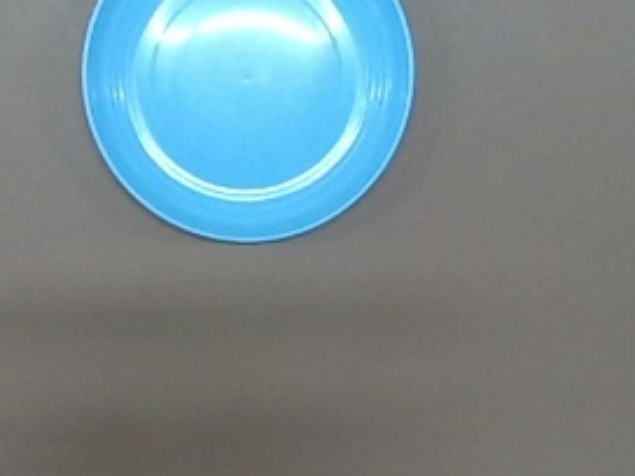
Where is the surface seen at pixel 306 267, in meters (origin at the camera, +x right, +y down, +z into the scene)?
(-0.008, 0.019, 0.588)

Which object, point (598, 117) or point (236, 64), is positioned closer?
point (236, 64)

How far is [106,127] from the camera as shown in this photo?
545mm

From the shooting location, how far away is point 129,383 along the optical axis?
58.3 cm

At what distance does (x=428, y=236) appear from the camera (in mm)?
595

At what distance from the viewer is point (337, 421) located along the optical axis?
604 millimetres

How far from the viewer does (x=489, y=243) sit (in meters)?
0.60

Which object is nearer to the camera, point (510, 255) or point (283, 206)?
point (283, 206)

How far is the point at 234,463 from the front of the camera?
1.966 ft

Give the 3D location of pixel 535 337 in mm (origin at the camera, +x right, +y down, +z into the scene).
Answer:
(142, 66, 614)

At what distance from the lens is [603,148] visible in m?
0.60

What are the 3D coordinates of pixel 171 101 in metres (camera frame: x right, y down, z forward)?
(-0.091, -0.084, 0.556)

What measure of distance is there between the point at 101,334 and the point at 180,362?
0.06m

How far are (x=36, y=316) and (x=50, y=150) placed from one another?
10.7cm

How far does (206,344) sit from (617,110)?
30.0 cm

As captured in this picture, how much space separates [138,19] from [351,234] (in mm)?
188

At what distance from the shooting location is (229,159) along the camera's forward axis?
56.5cm

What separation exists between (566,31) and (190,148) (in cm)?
24.4

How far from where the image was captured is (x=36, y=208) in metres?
0.56

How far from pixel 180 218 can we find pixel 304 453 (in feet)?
0.59
